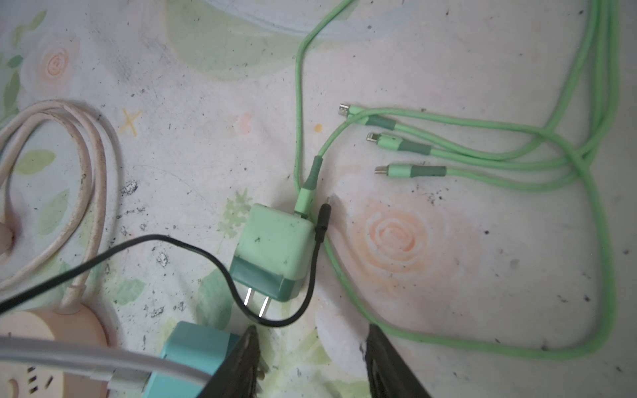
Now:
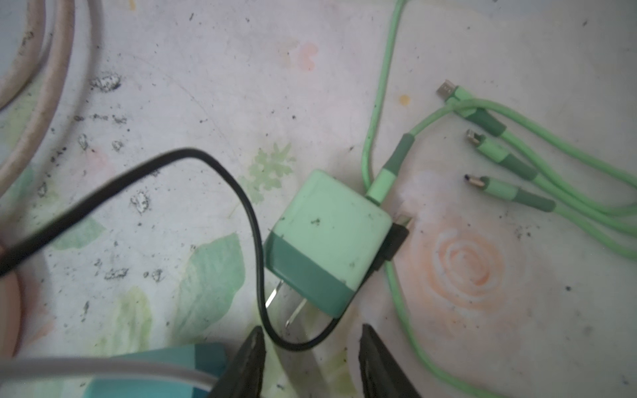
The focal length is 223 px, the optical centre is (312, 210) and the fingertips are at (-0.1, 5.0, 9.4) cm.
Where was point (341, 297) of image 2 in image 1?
[283, 286]
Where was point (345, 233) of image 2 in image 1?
[277, 241]
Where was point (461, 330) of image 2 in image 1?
[402, 291]
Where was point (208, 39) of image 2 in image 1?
[181, 137]
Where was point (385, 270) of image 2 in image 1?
[329, 260]
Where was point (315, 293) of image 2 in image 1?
[267, 289]
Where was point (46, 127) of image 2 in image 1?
[101, 228]
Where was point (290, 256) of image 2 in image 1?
[247, 268]
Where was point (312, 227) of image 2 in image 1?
[256, 244]
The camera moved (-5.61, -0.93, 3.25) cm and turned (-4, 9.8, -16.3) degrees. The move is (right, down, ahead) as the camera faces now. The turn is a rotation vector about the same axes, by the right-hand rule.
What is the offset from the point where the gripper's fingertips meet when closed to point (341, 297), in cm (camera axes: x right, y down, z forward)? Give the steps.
Same point in image 1: (283, 286)
Lens distortion: small
With the camera's turn undone = (283, 286) rotated by (4, -9.8, 16.3) degrees = (226, 255)
Disparity in x = 226 - 341 = -115 px
Pixels from centre = 226 - 312 = -86 px
Depth = (focal length * move right - pixels from centre * move ahead) / disparity = (223 * (-5.61) - (-86) * 3.25) / (-115) = (-1251.03 - (-279.5)) / (-115) = -971.53 / (-115) = 8.4 cm
Right of the camera: about 1.1 cm
Down from the camera: about 3.1 cm
From the fingertips = (right, down, depth) - fingertips = (1.1, 3.1, 8.4) - (-0.1, 5.0, 9.4) = (1.2, -1.9, -1.0) cm
Would closing now pinch that exact spot? no
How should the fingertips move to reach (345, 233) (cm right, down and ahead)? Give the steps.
Same point in image 1: (277, 241)
Lens distortion: small
With the camera's turn undone = (277, 241) rotated by (4, -9.8, 16.3) degrees = (232, 209)
Disparity in x = 232 - 345 = -113 px
Pixels from centre = 232 - 312 = -80 px
Depth = (focal length * move right - pixels from centre * move ahead) / disparity = (223 * (-5.61) - (-80) * 3.25) / (-113) = (-1251.03 - (-260)) / (-113) = -991.03 / (-113) = 8.8 cm
Right of the camera = (x - centre x) * depth / focal length = (345 - 312) * 8.8 / 223 = 1.3 cm
Down from the camera = (y - centre y) * depth / focal length = (233 - 210) * 8.8 / 223 = 0.9 cm
From the fingertips = (right, down, depth) - fingertips = (1.3, 0.9, 8.8) - (-0.1, 5.0, 9.4) = (1.4, -4.1, -0.6) cm
Would closing now pinch that exact spot? no
